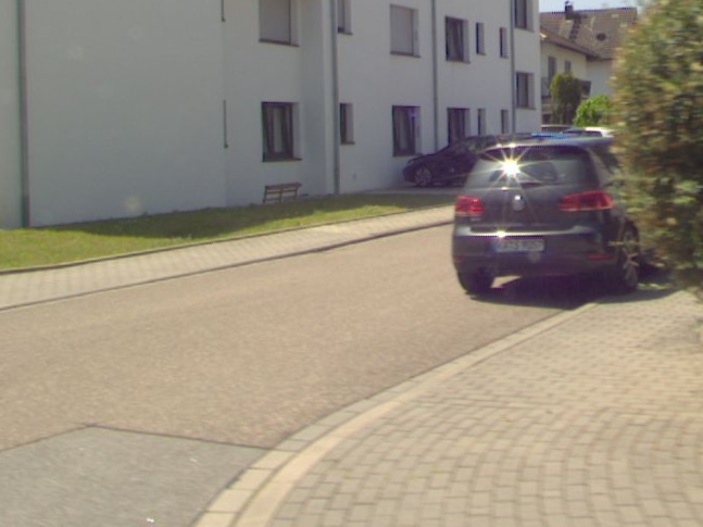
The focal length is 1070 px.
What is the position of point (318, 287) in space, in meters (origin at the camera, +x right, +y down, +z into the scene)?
(-0.32, 0.23, 11.41)

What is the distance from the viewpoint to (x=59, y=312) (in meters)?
10.4

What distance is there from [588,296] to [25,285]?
6184mm

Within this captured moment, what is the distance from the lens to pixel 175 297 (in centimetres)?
1108

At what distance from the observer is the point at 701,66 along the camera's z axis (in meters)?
5.07

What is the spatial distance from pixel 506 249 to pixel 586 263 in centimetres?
74

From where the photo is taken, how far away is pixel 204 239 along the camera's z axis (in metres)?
16.9

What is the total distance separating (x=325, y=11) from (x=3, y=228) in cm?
1157

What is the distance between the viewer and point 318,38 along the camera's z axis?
90.8ft

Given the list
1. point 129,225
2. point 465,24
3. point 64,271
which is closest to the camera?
point 64,271

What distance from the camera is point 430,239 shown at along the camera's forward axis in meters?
16.5

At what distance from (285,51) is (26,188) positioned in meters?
9.63

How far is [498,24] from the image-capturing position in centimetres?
3719

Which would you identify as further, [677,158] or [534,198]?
[534,198]

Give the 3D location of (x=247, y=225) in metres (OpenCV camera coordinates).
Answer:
(-1.73, -0.64, 18.46)

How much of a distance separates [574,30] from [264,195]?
49523mm

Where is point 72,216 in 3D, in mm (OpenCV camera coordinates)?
(-5136, -878, 20534)

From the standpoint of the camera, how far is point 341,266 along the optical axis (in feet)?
43.8

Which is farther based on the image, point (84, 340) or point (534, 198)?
point (534, 198)

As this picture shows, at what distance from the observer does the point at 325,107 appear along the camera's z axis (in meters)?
27.8

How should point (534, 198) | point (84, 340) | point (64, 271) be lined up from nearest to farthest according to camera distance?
1. point (84, 340)
2. point (534, 198)
3. point (64, 271)

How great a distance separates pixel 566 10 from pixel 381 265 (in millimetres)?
63524

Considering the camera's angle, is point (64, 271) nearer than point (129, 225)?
Yes
